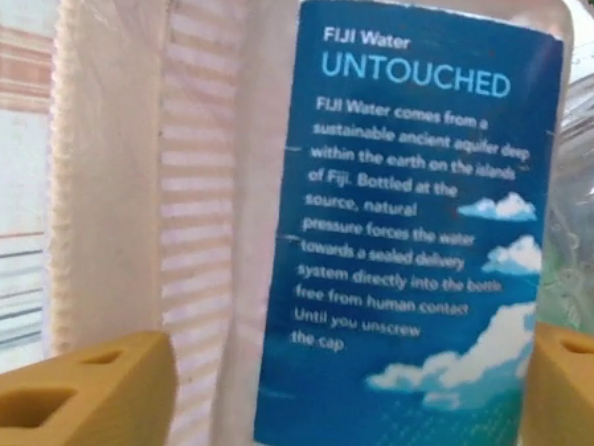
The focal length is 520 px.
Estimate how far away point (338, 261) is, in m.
0.069
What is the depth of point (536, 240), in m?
0.074
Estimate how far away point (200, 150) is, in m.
0.112
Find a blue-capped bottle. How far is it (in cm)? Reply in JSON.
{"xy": [406, 46], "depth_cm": 6.9}
